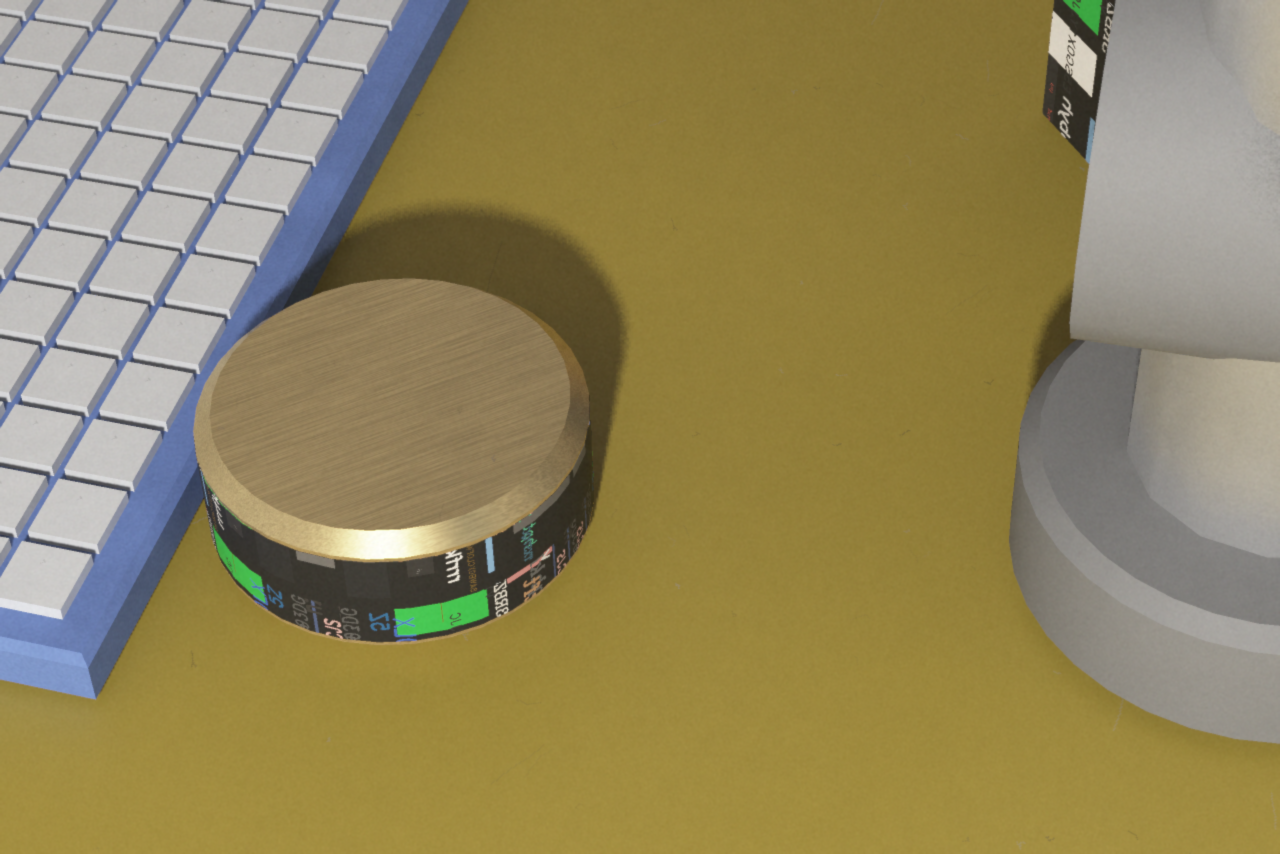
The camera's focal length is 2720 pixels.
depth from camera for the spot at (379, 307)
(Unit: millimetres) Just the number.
602
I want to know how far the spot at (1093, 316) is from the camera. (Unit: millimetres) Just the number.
502
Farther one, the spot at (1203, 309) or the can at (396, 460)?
can at (396, 460)
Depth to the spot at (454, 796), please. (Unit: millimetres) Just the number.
549
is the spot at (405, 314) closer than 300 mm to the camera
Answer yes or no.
no
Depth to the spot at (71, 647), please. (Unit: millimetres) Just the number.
561
